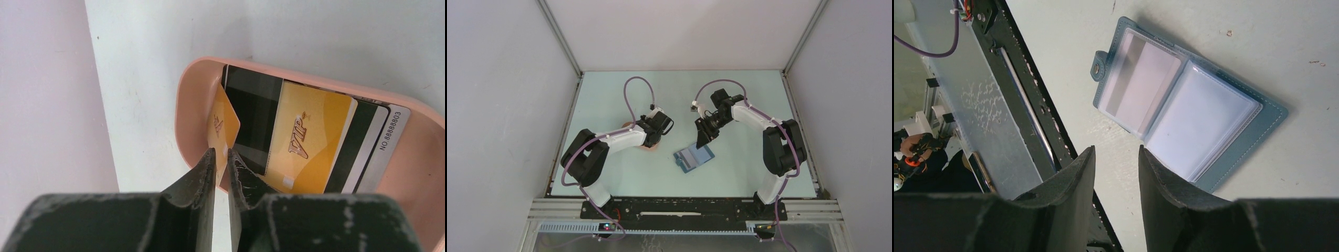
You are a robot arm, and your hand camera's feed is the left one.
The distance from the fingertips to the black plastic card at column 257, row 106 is 4.9 centimeters.
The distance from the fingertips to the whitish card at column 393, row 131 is 10.1 centimeters.
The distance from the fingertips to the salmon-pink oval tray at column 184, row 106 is 6.8 centimeters.
